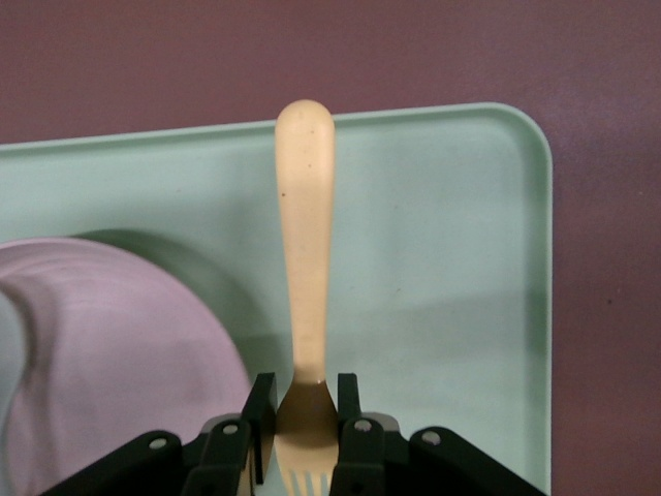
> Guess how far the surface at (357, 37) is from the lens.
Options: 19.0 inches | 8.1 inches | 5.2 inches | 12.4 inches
8.1 inches
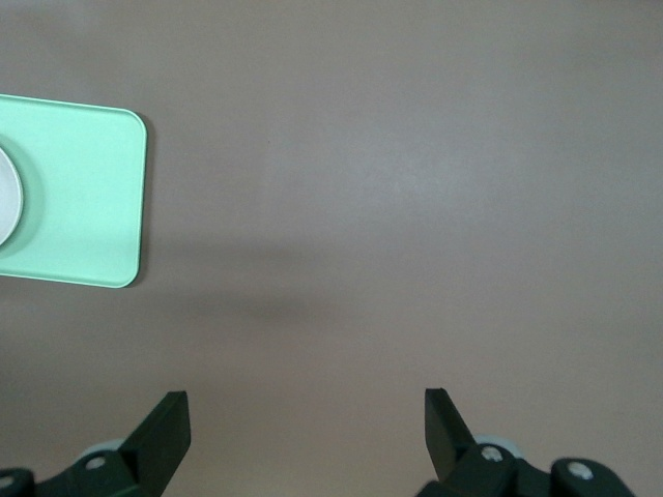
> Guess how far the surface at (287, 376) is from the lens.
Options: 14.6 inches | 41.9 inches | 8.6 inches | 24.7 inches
24.7 inches
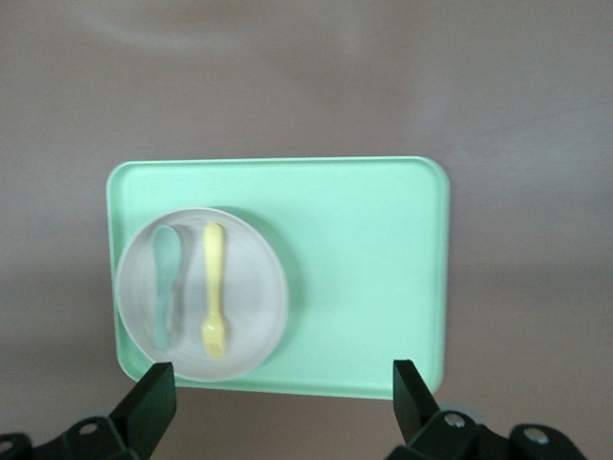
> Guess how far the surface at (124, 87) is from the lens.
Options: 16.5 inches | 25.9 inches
16.5 inches
